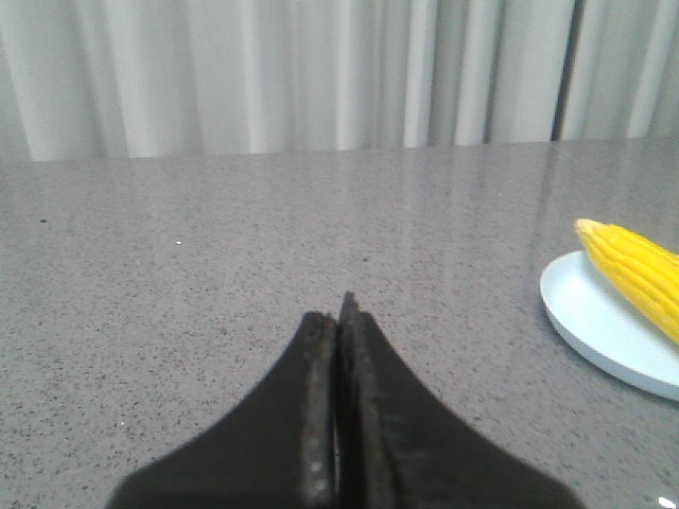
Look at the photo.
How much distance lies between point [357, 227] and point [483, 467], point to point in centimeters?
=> 49.5 centimeters
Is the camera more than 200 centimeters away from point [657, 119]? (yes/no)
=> no
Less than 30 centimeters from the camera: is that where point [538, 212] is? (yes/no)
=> no
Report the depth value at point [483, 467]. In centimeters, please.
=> 6.4 centimeters
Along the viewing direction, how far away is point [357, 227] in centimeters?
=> 55.8 centimeters
